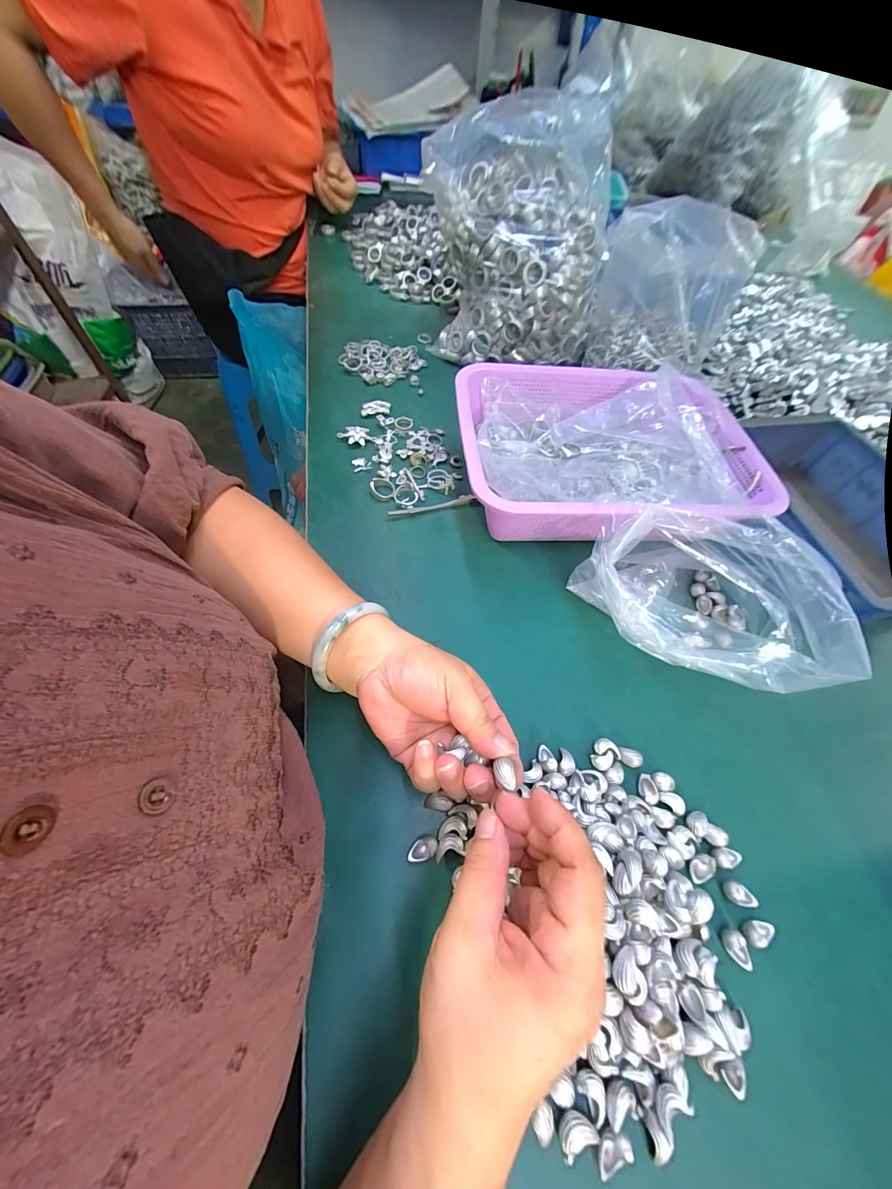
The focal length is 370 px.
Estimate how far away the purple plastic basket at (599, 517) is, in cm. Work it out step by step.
Edge pixels: (466, 479), (780, 479)
True size ≈ 34.1 cm
Size in the image = 780 - 466 = 314 px
Distance from the camera = focal length · true size / size in the image = 370 · 34.1 / 314 = 40.2 cm
